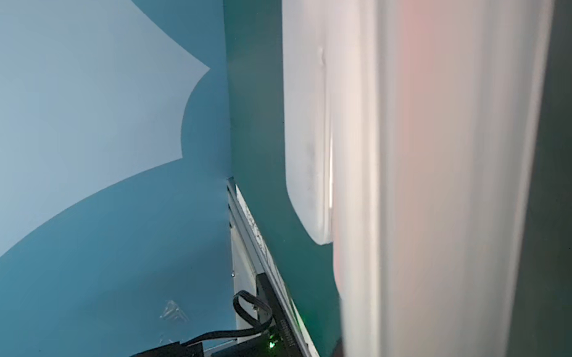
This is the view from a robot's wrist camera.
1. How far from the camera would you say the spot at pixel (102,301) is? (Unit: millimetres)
707 millimetres.
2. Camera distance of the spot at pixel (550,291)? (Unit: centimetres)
That's 10.7 centimetres.
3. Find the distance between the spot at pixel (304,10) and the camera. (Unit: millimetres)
Estimated at 216 millimetres.
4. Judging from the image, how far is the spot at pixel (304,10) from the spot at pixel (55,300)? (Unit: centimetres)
Approximately 61.1 centimetres.
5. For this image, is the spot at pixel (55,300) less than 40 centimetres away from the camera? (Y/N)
N
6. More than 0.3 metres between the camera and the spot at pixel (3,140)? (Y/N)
Y
